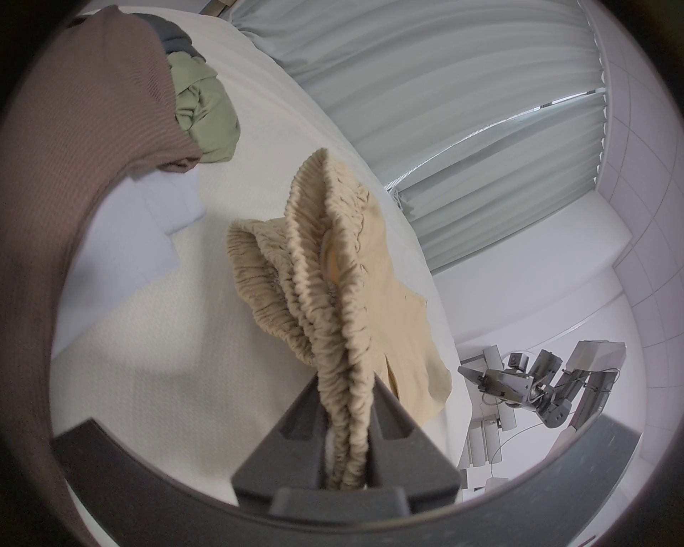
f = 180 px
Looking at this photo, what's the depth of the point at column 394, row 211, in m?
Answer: Approx. 0.976 meters
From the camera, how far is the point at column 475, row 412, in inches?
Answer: Approx. 64.7 inches
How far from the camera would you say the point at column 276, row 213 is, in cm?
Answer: Approx. 16.9 centimeters
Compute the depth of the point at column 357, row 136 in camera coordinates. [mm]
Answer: Approx. 938 millimeters
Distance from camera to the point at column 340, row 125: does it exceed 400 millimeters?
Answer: Yes
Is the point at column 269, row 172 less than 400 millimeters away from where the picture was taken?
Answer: Yes
